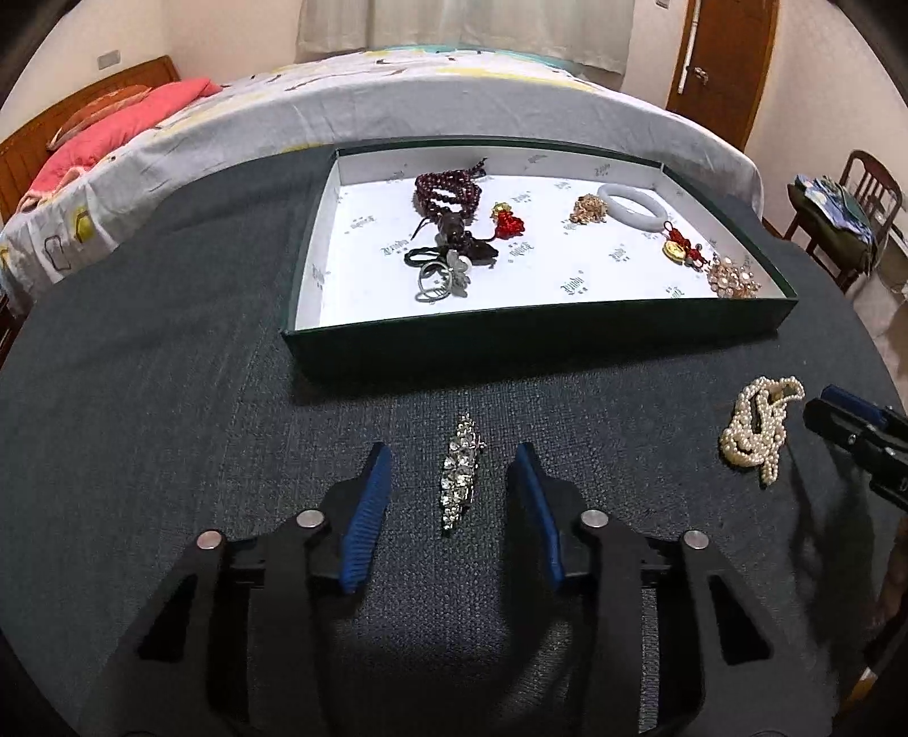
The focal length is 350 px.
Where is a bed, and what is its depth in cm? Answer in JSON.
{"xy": [396, 97], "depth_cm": 36.3}
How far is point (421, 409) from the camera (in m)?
0.14
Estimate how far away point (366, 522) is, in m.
0.08
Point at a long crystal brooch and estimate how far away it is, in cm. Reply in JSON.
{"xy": [462, 471], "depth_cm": 11.8}
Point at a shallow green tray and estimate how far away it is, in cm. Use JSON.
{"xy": [539, 333], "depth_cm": 13.9}
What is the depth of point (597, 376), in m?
0.15
